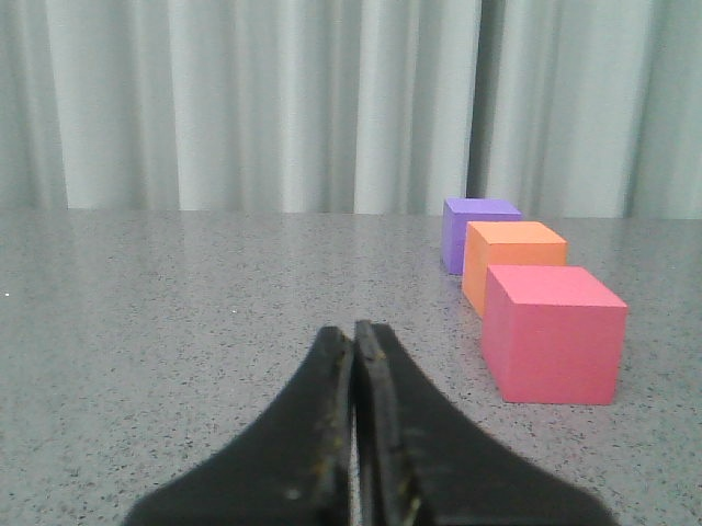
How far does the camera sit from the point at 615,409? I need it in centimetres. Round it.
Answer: 30
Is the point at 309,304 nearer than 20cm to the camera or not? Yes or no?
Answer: No
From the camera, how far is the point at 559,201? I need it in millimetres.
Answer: 741
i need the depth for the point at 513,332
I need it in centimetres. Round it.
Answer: 29
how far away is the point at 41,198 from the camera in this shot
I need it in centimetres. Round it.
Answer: 74
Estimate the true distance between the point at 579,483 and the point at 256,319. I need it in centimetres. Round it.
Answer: 24
